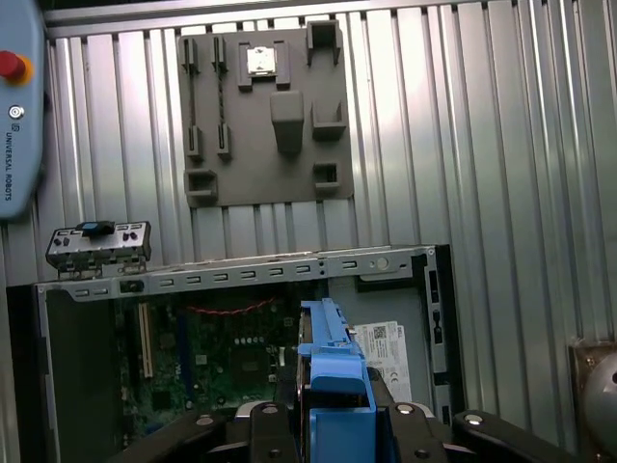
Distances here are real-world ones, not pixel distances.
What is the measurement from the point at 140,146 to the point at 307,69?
0.232m

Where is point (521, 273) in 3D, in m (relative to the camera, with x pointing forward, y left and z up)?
(0.486, -0.273, -0.048)

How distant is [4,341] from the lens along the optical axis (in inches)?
18.55

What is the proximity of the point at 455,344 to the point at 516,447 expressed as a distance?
0.231 m

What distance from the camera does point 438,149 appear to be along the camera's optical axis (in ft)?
1.602

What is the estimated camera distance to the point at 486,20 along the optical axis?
0.493 meters

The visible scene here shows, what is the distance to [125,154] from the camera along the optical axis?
48.1 centimetres

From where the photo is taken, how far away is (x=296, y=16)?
488mm

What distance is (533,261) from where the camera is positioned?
48.7 cm

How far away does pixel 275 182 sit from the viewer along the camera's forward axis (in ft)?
1.561

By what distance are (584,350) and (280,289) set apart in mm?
392

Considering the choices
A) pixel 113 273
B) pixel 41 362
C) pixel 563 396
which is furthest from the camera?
pixel 563 396

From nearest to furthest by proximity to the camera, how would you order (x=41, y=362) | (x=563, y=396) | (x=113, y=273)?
(x=41, y=362) < (x=113, y=273) < (x=563, y=396)

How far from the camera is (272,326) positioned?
45.9cm

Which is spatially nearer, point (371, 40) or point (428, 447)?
point (428, 447)

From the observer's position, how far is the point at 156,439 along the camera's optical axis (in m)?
0.093

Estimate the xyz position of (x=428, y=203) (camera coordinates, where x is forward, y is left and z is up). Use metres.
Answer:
(0.486, -0.153, 0.043)

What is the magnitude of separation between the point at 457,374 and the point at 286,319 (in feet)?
0.675

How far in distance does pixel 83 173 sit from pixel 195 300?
0.715 feet

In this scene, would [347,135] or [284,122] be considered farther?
[347,135]

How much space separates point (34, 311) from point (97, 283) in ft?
0.190

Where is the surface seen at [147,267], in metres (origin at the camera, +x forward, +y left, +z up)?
(0.474, 0.201, -0.039)

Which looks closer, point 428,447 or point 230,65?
point 428,447
